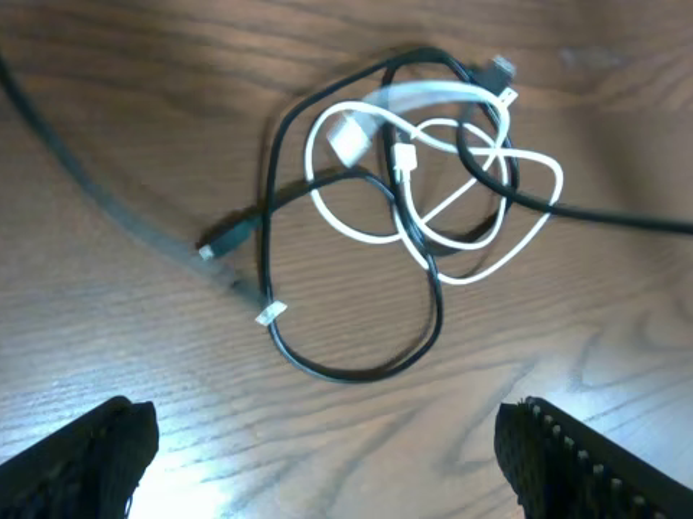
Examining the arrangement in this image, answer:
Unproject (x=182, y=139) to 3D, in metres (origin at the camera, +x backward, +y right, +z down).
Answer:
(-0.222, -0.079, -0.058)

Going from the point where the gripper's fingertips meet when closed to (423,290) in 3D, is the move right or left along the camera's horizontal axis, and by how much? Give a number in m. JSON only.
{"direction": "right", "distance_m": 0.053}

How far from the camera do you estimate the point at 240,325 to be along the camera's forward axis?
0.773 ft

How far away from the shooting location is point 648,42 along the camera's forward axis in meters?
0.458

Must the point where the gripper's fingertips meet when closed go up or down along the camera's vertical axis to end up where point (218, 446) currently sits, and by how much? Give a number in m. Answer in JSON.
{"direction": "down", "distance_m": 0.058}

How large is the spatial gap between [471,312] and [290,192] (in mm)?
152

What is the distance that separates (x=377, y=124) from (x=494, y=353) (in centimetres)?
17.8

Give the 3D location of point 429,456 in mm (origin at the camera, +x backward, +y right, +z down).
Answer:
(-300, 53, 126)

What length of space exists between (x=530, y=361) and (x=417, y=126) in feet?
0.633

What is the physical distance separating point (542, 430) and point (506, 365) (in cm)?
26.9

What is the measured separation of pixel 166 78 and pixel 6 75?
0.210 feet

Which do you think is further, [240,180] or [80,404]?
[240,180]

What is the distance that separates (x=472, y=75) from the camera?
323mm

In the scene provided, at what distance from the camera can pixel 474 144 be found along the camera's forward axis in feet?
1.070

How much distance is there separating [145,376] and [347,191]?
14.5cm

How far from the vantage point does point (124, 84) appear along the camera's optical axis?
20.9 cm

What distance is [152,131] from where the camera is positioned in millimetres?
215

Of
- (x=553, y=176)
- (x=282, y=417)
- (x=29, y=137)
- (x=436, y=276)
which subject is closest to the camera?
(x=29, y=137)

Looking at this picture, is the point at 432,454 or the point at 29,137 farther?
the point at 432,454

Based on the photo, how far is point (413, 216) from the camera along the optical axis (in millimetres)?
290

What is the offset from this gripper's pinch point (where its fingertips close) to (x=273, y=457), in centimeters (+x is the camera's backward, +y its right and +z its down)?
(-14.8, -3.4, 7.0)

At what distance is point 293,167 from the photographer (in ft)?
0.831

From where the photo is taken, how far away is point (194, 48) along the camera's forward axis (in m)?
0.226

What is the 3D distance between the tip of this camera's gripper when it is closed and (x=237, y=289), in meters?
0.150

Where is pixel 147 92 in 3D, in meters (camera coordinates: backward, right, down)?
(-0.214, -0.092, -0.077)

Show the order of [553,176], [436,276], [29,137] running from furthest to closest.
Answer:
[553,176], [436,276], [29,137]

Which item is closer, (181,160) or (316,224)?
(181,160)
